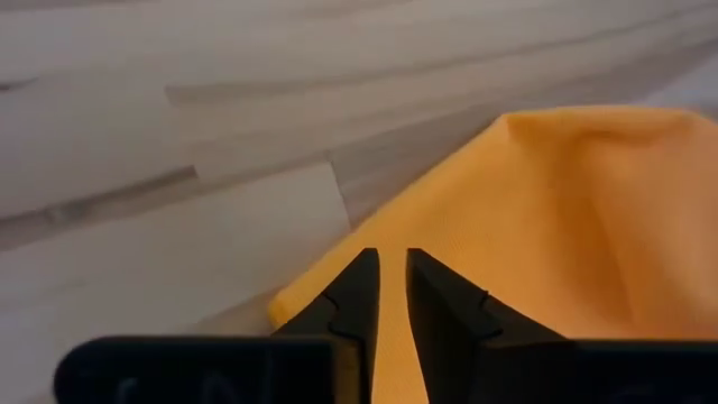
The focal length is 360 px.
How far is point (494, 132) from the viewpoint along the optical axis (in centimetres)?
18.7

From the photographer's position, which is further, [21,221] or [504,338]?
[21,221]

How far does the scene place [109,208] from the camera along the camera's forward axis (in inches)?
4.66

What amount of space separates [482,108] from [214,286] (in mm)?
152

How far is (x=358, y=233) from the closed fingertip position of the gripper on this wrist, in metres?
0.046

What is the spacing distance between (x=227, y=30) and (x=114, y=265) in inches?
3.63

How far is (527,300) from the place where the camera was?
0.626 feet

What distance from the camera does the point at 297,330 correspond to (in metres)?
0.060

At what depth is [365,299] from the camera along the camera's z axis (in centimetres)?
7.2

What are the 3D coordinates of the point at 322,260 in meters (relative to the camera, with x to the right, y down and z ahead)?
(-0.016, 0.022, 0.147)

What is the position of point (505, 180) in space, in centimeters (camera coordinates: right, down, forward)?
(7.5, -1.3, 18.9)

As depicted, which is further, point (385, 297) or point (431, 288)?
point (385, 297)

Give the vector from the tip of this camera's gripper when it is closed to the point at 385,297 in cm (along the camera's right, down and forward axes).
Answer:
(0.0, 2.1, 4.7)

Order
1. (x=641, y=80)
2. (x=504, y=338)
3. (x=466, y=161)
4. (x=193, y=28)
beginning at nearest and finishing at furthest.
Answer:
(x=504, y=338) < (x=193, y=28) < (x=466, y=161) < (x=641, y=80)

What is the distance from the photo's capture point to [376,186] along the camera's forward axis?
160mm

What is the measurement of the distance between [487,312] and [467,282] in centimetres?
1.5

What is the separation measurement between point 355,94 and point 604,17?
19.2 cm

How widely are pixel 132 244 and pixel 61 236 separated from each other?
0.020 m

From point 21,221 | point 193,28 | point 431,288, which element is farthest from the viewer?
point 193,28

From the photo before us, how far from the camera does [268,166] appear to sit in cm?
14.1

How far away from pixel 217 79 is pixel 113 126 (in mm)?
38

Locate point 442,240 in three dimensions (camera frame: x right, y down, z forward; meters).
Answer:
(0.038, 0.016, 0.170)

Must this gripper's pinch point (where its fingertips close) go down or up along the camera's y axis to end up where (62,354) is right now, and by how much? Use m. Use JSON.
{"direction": "down", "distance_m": 0.027}

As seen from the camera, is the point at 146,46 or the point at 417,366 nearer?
the point at 146,46

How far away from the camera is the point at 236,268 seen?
13.5 cm

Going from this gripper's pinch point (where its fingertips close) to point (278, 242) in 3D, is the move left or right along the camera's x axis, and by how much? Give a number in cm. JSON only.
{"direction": "left", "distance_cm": 4.2}

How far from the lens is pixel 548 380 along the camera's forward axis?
4.0 centimetres
